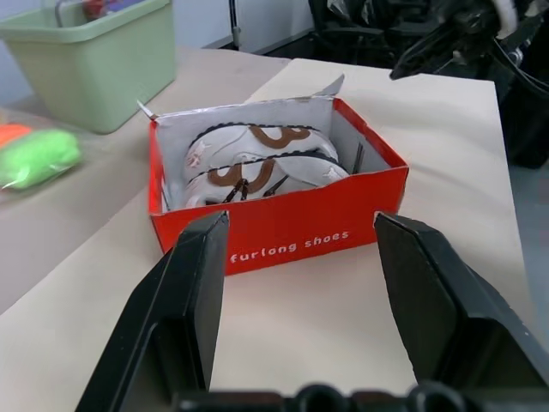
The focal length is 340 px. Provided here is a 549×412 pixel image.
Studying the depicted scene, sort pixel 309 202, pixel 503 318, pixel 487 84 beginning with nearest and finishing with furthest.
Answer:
pixel 503 318 → pixel 309 202 → pixel 487 84

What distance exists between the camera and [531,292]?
261 millimetres

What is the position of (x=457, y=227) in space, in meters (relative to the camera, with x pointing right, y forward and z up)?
(0.172, 0.316, -0.020)

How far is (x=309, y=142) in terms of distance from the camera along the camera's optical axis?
334 mm

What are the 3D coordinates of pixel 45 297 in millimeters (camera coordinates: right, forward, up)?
(-185, 275, -74)

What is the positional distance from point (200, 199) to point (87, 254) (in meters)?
0.13

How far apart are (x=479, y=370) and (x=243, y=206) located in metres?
0.18

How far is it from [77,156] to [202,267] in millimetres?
415

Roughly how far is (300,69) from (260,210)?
51.3 centimetres

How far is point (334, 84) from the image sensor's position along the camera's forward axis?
36.9 cm

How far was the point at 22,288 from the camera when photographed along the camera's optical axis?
284 millimetres

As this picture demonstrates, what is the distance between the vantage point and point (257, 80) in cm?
63.2

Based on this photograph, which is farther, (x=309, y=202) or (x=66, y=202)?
(x=66, y=202)

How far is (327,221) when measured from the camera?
10.57 inches

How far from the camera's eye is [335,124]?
1.216 feet

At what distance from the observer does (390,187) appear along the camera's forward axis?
0.26m

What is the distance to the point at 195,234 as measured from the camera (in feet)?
0.26

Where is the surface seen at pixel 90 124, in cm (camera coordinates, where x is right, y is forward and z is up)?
(-24.6, 45.7, 11.0)

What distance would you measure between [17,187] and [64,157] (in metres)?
0.06

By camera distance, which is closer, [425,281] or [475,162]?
[425,281]

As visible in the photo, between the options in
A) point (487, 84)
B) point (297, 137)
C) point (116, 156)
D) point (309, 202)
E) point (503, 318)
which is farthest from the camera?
point (487, 84)

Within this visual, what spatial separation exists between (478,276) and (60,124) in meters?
0.53

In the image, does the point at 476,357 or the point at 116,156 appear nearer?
the point at 476,357
